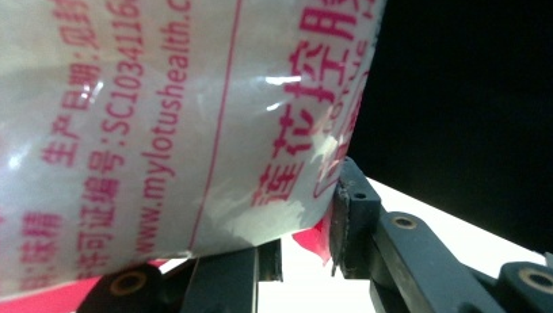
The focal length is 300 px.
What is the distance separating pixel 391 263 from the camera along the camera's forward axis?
67 mm

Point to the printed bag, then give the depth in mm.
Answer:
[166,121], 49 mm

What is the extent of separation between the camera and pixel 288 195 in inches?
2.52

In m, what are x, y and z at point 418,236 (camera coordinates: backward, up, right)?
(-0.069, -0.019, 0.033)

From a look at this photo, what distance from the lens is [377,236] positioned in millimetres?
76

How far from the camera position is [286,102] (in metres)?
0.054

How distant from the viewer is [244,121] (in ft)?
0.171

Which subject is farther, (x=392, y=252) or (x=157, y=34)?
(x=392, y=252)

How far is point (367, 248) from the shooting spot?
80 millimetres

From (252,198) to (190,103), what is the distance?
2.3 centimetres

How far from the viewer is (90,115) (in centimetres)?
4.6

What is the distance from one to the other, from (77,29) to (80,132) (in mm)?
15

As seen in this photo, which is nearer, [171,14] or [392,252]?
[171,14]

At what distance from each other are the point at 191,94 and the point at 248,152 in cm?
1.4

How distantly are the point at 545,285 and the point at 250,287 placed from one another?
2.27 inches

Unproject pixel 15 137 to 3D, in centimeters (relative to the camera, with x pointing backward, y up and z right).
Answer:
(-4.4, 0.3, -4.0)

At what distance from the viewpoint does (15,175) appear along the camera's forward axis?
0.045 metres
